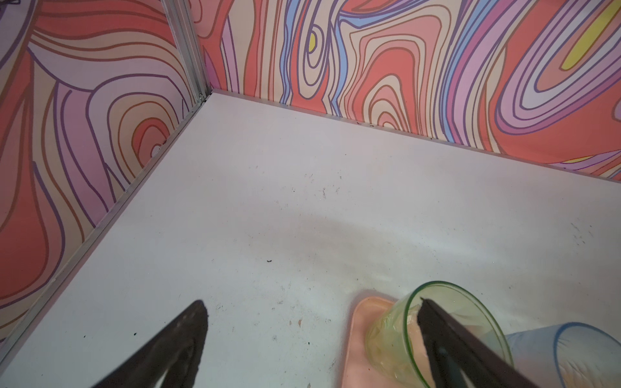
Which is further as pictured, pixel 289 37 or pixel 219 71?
pixel 219 71

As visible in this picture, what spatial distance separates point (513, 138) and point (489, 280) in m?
0.37

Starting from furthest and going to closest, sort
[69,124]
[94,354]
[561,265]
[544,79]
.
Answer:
[544,79] → [561,265] → [69,124] → [94,354]

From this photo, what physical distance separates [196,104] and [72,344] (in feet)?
1.58

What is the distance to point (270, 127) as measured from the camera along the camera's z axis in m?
0.48

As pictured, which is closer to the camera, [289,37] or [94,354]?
[94,354]

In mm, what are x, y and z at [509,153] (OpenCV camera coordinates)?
(502, -89, 552)

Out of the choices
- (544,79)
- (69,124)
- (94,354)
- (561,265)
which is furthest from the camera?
(544,79)

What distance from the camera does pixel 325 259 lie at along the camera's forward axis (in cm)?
33.6

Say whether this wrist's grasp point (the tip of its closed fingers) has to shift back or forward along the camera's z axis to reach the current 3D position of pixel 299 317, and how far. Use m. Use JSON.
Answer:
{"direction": "forward", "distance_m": 0.195}

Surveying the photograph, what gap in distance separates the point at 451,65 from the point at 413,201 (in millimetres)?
272

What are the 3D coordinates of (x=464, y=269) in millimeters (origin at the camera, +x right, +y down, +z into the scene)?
(247, 120, 352)

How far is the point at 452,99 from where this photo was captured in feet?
1.59

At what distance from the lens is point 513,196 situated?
0.45 m

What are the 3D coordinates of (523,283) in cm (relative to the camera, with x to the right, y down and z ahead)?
(34.1, 14.0, 35.0)

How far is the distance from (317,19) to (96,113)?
405 mm

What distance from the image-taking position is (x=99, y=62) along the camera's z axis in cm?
32.5

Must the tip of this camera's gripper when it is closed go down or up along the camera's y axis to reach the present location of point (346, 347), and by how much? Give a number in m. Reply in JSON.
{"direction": "down", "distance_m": 0.135}

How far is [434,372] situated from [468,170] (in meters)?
0.51

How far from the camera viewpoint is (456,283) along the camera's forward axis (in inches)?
13.34

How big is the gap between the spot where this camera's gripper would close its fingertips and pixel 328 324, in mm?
227

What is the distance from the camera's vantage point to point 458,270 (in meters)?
0.35

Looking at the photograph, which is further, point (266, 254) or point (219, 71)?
point (219, 71)

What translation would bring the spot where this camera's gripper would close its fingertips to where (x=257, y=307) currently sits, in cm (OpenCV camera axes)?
(-7.3, 9.6, 19.6)

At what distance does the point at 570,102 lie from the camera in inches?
17.63

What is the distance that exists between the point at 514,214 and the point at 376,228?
29.0 centimetres

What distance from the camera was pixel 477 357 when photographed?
0.198 feet
